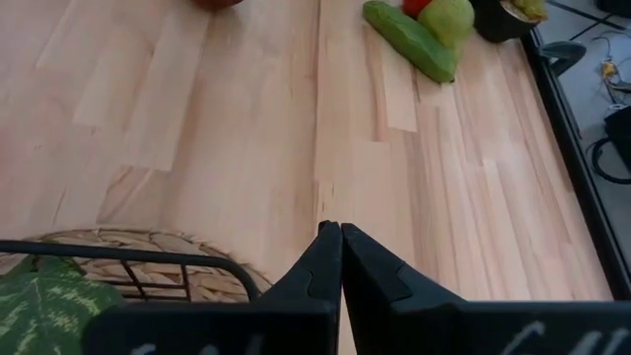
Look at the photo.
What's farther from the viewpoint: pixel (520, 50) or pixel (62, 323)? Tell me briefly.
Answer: That would be pixel (520, 50).
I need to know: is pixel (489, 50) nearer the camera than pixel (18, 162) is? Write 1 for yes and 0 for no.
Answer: 0
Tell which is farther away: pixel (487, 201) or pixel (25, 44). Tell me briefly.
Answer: Pixel (487, 201), by depth.
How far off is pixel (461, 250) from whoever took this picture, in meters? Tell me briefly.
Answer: The camera is 0.354 meters from pixel (461, 250).
